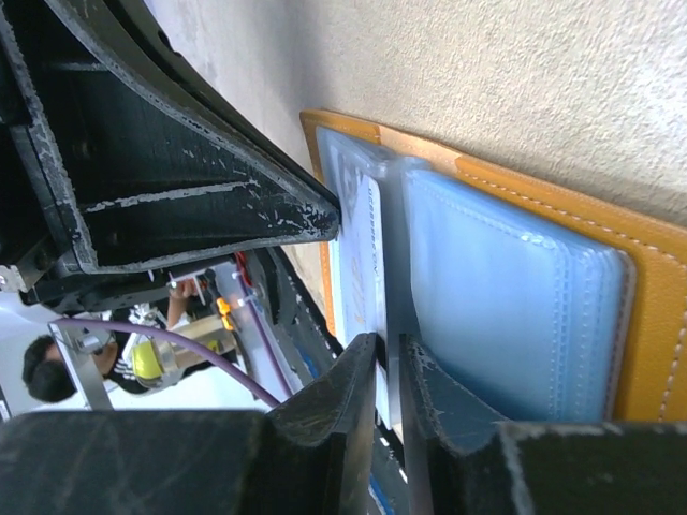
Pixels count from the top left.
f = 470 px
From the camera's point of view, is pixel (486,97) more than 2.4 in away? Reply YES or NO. YES
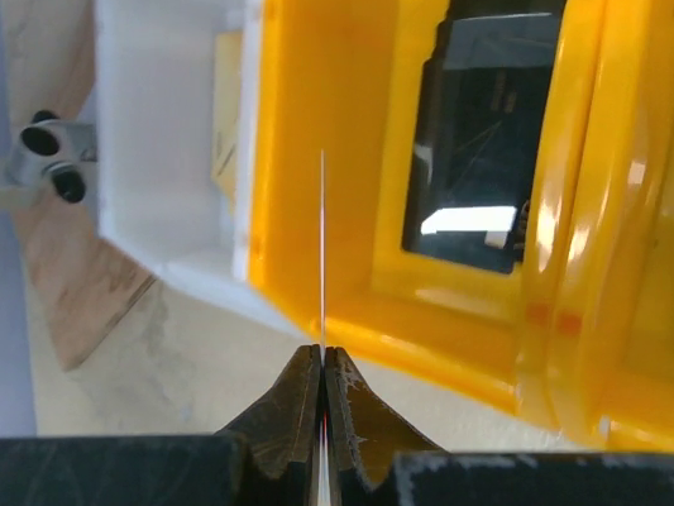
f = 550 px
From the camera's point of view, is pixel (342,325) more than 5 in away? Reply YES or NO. YES
